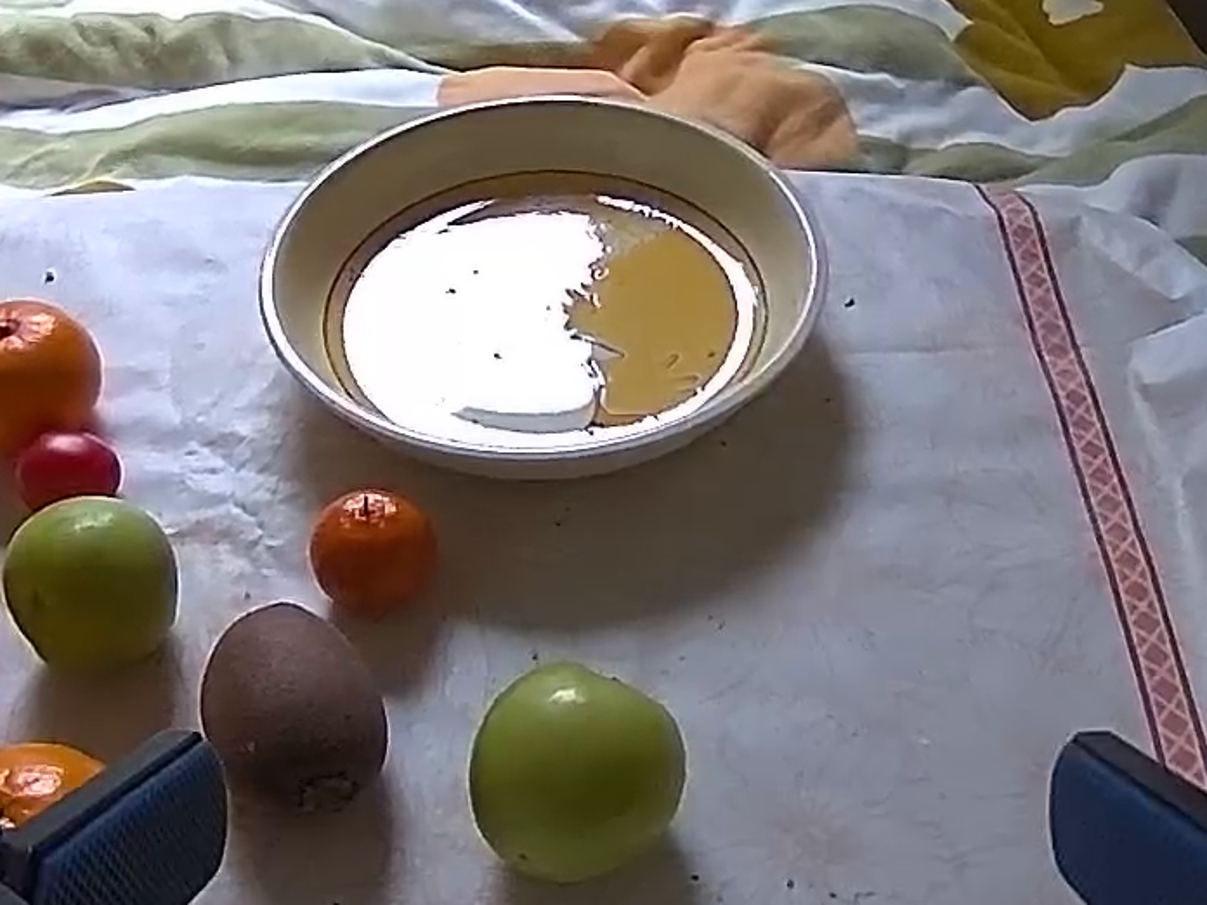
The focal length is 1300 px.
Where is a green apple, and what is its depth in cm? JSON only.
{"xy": [574, 777], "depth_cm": 29.7}
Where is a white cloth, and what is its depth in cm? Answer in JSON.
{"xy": [873, 604], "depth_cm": 38.5}
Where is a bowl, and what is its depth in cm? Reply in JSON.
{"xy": [566, 283], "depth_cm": 47.2}
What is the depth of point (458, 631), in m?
0.377
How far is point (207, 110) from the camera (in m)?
0.852
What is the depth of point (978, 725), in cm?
35.5
